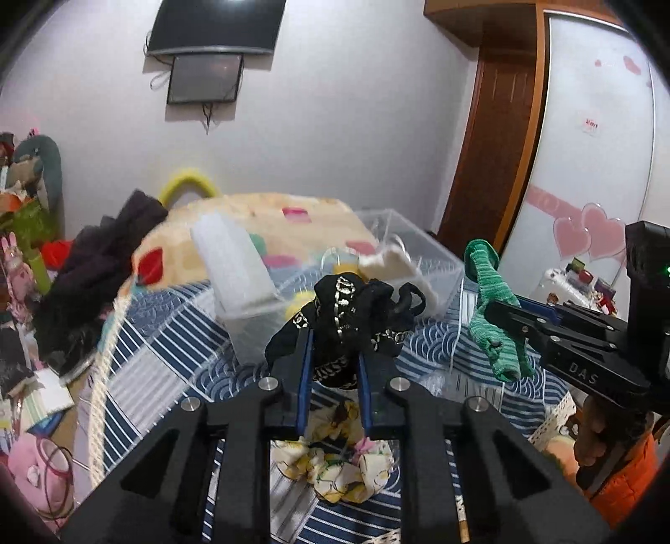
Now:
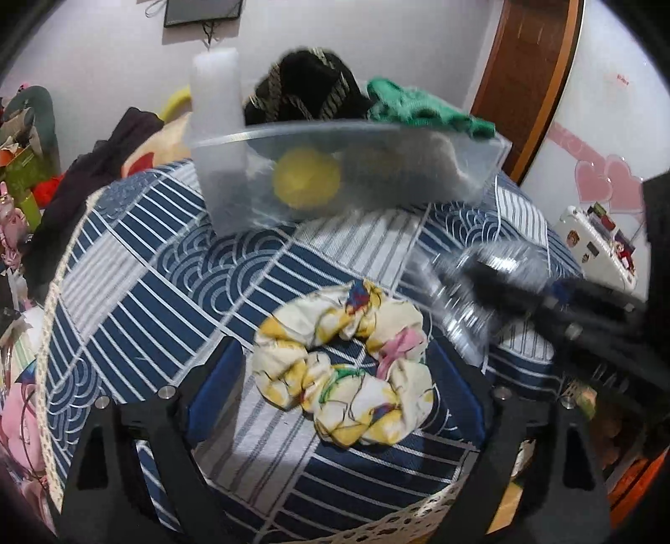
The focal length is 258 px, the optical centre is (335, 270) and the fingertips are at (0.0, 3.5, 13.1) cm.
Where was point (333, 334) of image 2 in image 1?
[325, 437]
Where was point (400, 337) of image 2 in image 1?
[363, 441]
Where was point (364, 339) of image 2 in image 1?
[345, 439]
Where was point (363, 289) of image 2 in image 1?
[343, 409]
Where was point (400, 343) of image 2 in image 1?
[363, 445]
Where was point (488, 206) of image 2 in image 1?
[450, 316]
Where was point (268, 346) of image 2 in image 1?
[284, 447]
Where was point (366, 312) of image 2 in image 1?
[346, 423]
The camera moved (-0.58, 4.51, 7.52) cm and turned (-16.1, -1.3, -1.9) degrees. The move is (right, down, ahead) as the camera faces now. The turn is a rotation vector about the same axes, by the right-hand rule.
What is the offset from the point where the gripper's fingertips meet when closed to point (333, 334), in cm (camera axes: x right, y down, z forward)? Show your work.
In image 1: (325, 437)
Lens distortion: too large to triangulate
Estimated depth: about 12.2 cm
Right of the camera = (x - centre x) * depth / focal length = (333 - 335) * 12.2 / 258 = -0.1 cm
Down from the camera = (y - centre y) * depth / focal length = (334 - 270) * 12.2 / 258 = 3.0 cm
From the fingertips = (right, down, depth) - fingertips = (-0.1, 3.0, 12.2) - (0.0, 3.5, 13.1) = (-0.1, -0.5, -0.9) cm
Would the fingertips close on that exact spot? yes
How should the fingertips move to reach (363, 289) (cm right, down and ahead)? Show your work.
In image 1: (343, 409)
Lens distortion: too large to triangulate
Estimated depth: about 12.7 cm
Right of the camera = (x - centre x) * depth / focal length = (363 - 335) * 12.7 / 258 = 1.4 cm
Down from the camera = (y - centre y) * depth / focal length = (289 - 270) * 12.7 / 258 = 0.9 cm
From the fingertips = (right, down, depth) - fingertips = (1.4, 0.9, 12.7) - (0.0, 3.5, 13.1) = (1.4, -2.6, -0.4) cm
Would the fingertips close on that exact spot? no
